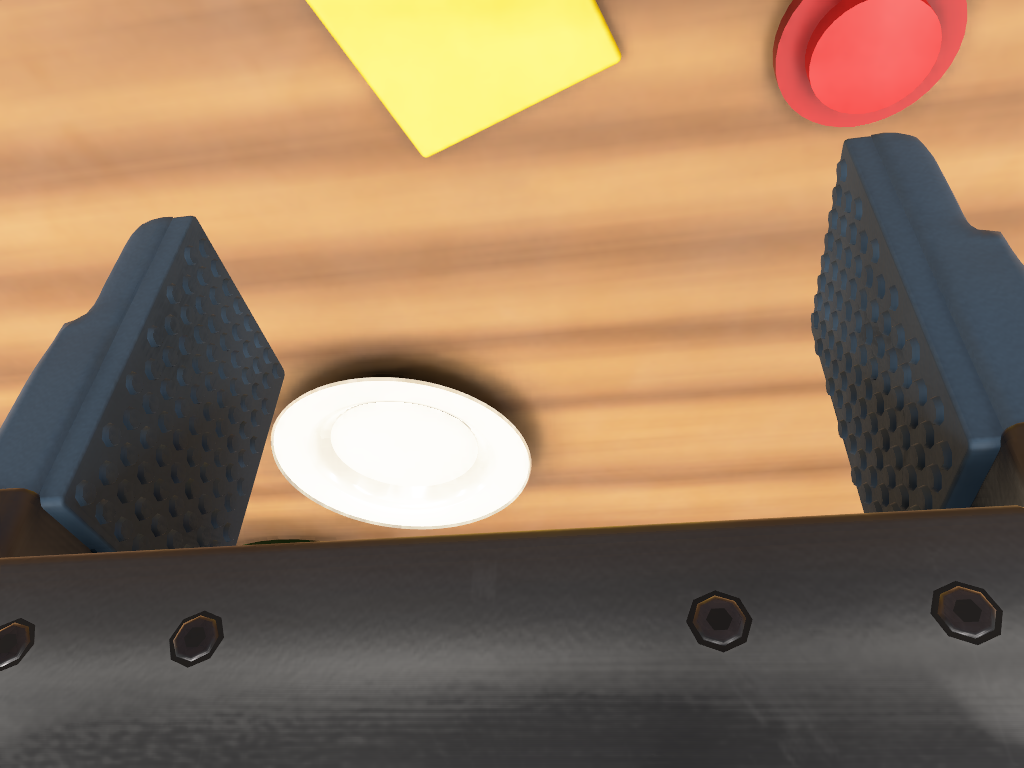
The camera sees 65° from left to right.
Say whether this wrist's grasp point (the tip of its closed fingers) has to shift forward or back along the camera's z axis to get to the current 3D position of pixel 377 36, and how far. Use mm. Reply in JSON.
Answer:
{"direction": "forward", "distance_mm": 96}

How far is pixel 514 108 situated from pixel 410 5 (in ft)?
0.137

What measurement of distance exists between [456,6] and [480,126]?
0.037m

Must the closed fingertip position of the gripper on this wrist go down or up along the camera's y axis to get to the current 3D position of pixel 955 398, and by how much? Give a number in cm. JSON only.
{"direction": "down", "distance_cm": 1.9}

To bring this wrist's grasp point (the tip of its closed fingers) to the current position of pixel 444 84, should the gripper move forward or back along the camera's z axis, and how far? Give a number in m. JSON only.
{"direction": "forward", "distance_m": 0.107}

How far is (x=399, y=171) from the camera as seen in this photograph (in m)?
0.265

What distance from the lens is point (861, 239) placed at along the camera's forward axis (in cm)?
10.2

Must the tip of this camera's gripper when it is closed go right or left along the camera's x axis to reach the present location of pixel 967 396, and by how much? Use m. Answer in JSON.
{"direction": "right", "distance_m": 0.044}

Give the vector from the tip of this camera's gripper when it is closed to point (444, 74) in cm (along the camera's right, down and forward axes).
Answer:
(-2.1, -7.3, 10.4)

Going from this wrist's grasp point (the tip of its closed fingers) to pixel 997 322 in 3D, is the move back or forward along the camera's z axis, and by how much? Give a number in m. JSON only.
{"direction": "back", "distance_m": 0.047}

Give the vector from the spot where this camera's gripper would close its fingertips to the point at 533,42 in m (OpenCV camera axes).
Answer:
(0.005, -0.079, 0.096)

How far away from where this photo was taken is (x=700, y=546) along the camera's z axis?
0.215 feet

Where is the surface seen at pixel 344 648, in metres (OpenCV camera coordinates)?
(-0.014, 0.021, 0.065)

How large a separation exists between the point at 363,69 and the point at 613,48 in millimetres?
73

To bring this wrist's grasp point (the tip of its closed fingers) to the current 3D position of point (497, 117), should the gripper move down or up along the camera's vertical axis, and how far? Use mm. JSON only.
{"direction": "up", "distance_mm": 64}

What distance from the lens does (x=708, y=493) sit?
1.335 ft

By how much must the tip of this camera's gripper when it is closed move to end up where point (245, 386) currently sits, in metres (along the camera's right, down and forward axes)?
(-0.046, 0.018, 0.004)

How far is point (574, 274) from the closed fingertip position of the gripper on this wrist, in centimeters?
17.0

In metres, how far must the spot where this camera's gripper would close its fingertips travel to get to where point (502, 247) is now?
0.162

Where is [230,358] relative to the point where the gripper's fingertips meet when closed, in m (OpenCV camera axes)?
(-0.047, 0.014, 0.000)
